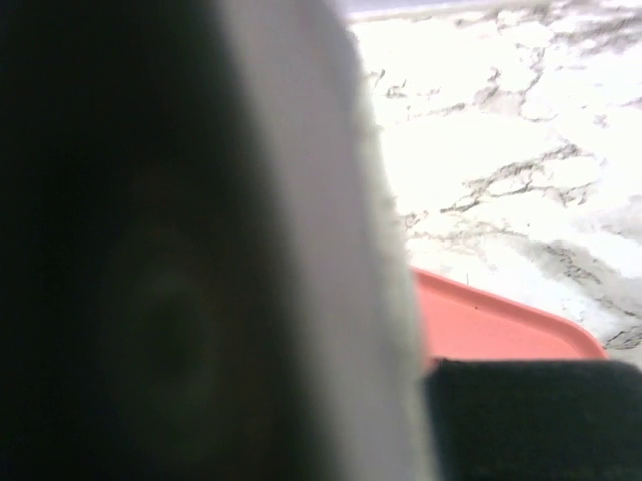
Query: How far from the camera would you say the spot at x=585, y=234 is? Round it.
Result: About 0.28 metres from the camera.
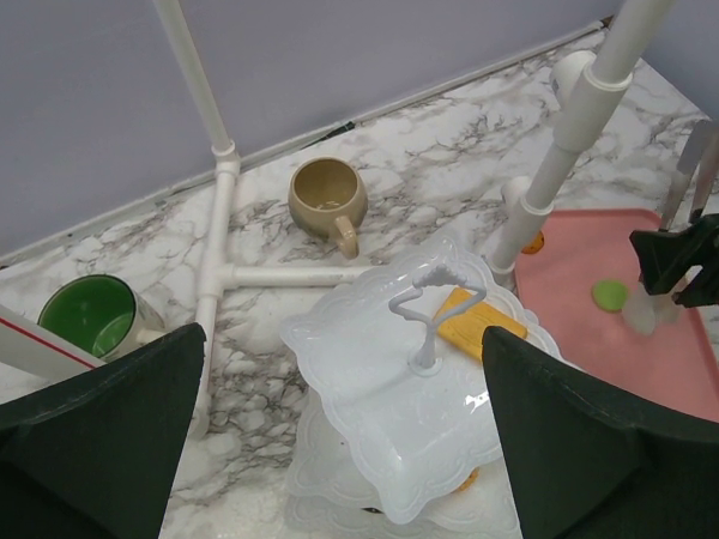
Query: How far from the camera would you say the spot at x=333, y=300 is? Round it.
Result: About 0.33 metres from the camera.
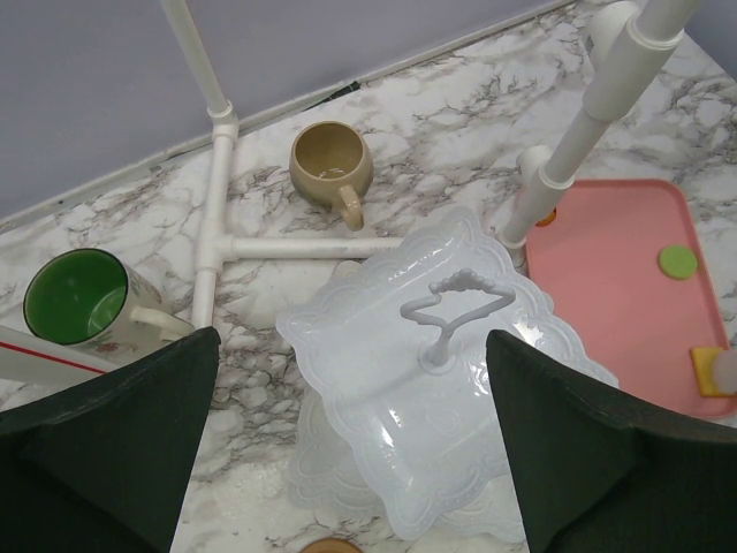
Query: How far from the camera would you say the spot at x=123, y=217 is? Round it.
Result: About 0.59 metres from the camera.
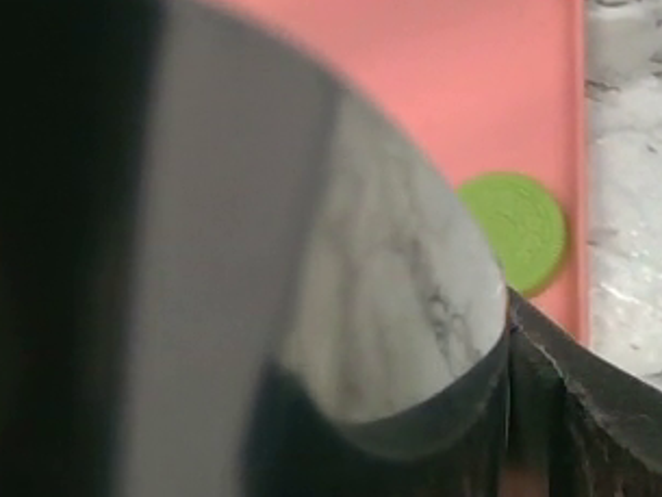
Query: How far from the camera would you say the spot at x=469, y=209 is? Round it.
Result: About 0.29 metres from the camera.
